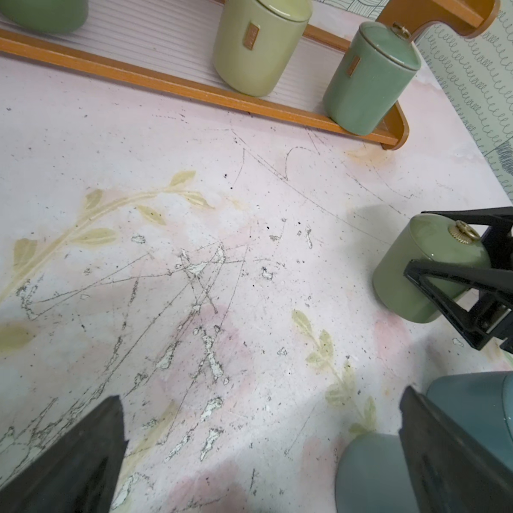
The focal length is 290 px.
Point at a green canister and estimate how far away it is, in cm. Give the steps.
Pixel: (379, 65)
Edges: (341, 60), (401, 93)
Span in pixels = sqrt((401 - 341)^2 + (93 - 60)^2) = 68 px
Actual span: about 7.5 cm
Depth = focal length * actual span / span in pixels = 290 * 7.5 / 68 = 32.0 cm
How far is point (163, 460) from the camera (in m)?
0.181
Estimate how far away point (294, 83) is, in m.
0.376
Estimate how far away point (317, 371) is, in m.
0.249
